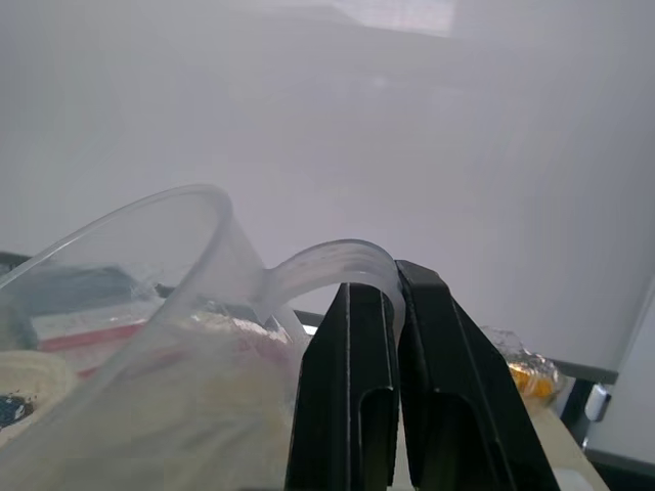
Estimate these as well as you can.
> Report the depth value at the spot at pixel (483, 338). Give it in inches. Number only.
2.9
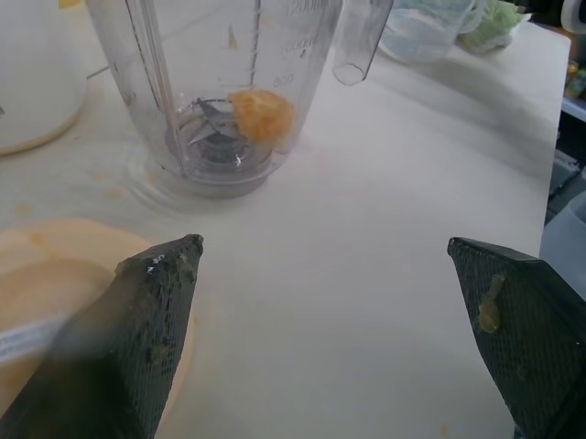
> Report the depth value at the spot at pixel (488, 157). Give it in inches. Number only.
12.3
